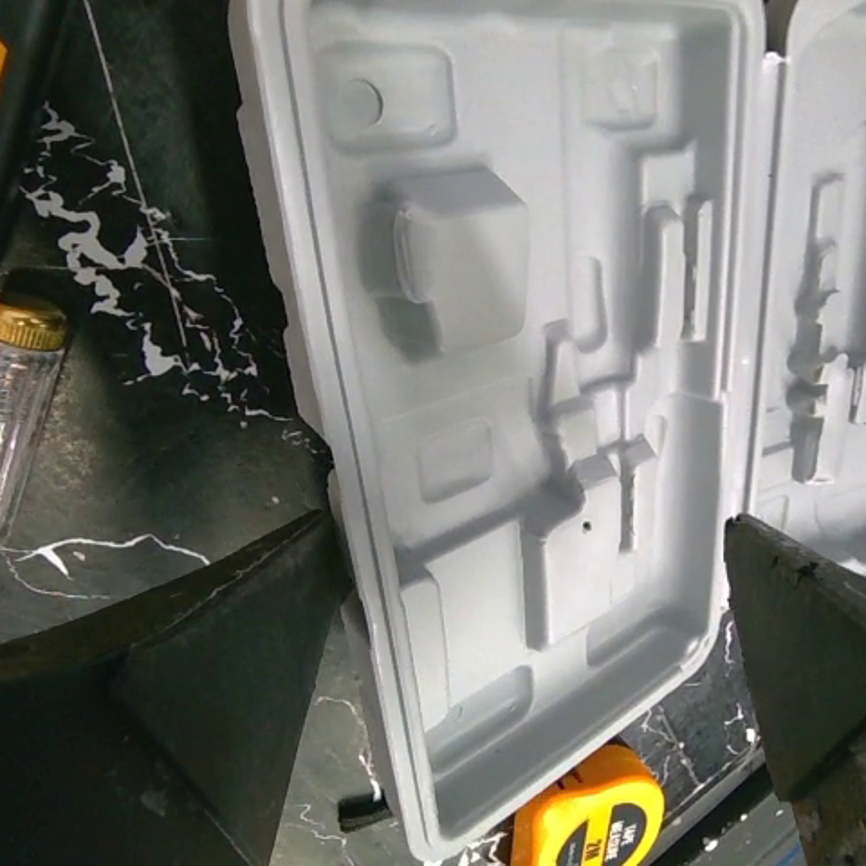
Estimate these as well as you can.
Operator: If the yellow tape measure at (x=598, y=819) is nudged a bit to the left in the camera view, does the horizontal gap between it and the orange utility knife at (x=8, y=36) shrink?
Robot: yes
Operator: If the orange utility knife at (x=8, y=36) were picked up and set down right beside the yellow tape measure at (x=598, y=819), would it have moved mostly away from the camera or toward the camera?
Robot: away from the camera
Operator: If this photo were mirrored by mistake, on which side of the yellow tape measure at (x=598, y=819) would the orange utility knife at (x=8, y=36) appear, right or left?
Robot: right
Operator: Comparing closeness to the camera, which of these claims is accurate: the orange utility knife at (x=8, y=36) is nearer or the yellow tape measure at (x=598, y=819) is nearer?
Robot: the orange utility knife is nearer
